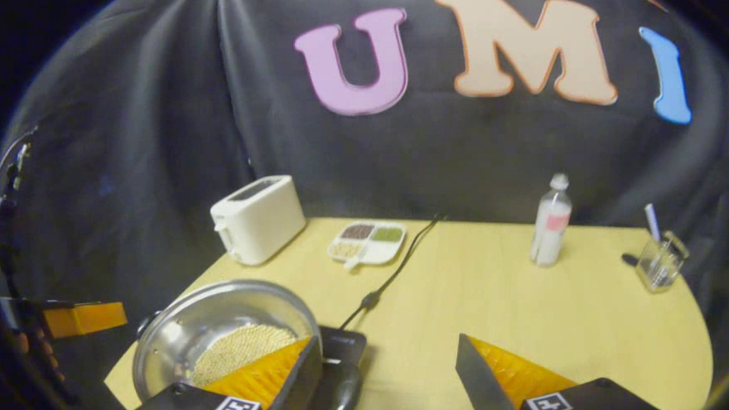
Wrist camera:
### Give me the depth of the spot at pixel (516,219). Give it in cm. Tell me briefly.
Estimated at 62.8 centimetres.

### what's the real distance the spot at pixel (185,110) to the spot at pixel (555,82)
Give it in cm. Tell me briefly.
~101.9 centimetres

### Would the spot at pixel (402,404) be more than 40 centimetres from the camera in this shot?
No.

